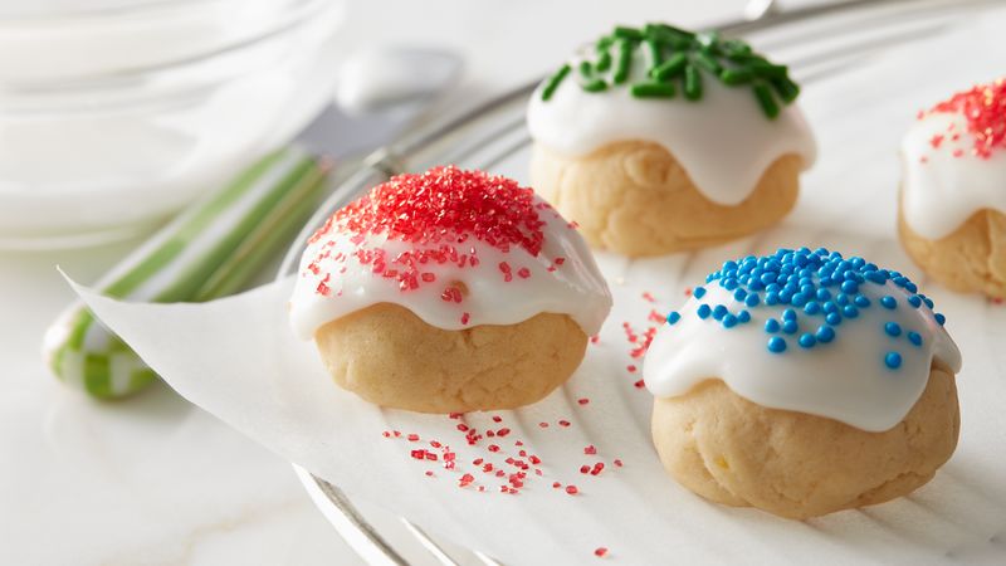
Operator: Check whether the width of the cookie with blue sprinkles at (805, 384) is under 60 millimetres. Reply YES or NO.
Robot: YES
Operator: what depth is the cookie with green sprinkles at (669, 138) at
Robot: 303 millimetres
Operator: Jaw opening for the frosted cookie at (449, 293)?
Robot: 40 millimetres
Operator: Planning a pinch grasp: is the cookie with green sprinkles at (669, 138) narrower than the 30 millimetres finger gap? Reply YES or NO.
Robot: NO
